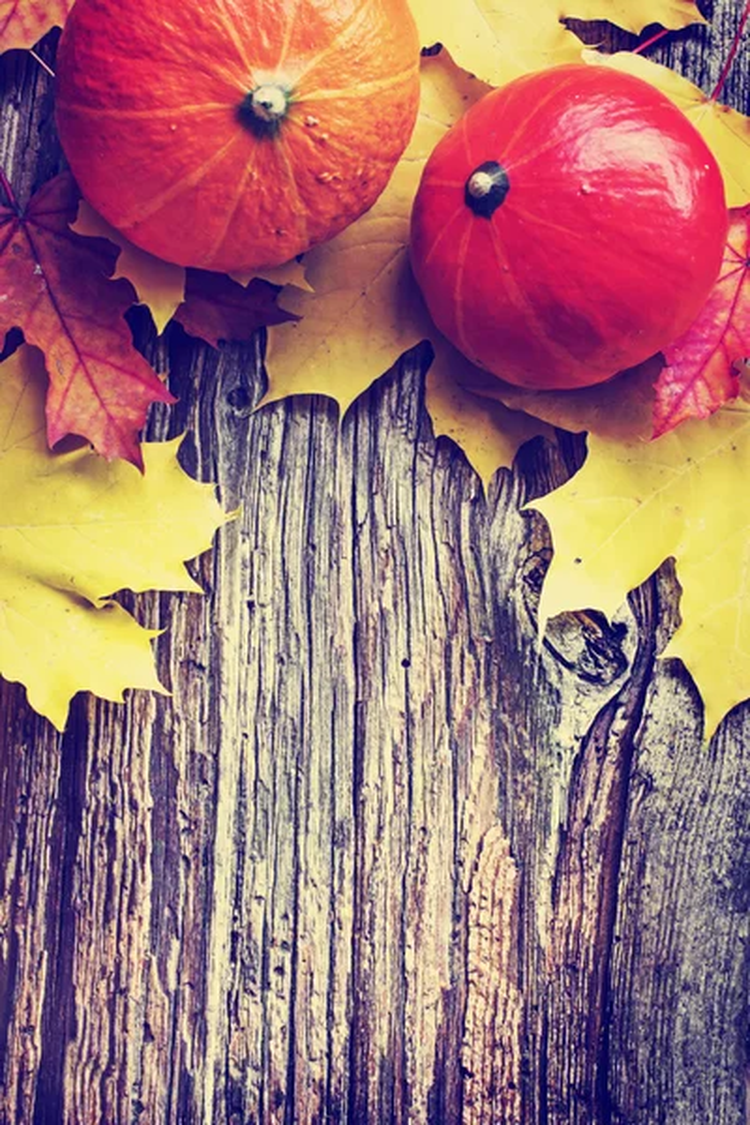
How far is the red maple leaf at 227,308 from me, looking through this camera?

around 827 millimetres

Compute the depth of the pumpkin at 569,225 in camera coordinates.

around 750 millimetres

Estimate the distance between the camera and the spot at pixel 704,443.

around 816 millimetres

